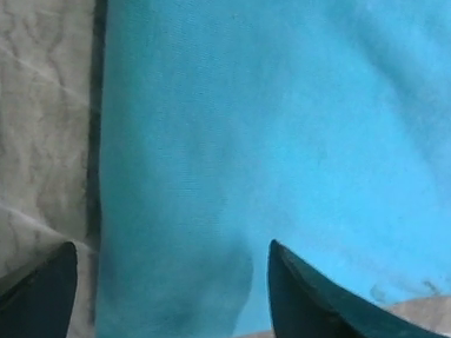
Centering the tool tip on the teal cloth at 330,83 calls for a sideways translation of 53 millimeters right.
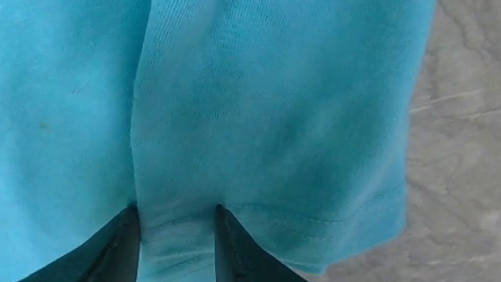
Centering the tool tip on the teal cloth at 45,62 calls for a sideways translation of 32 millimeters left.
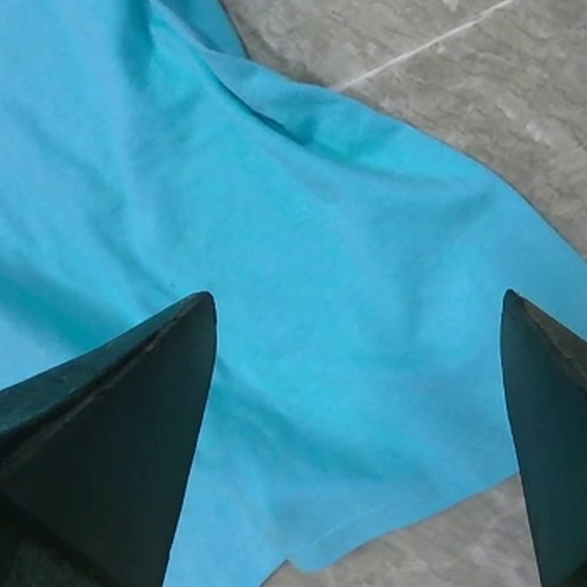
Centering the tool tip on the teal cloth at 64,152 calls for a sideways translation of 129 millimeters left.
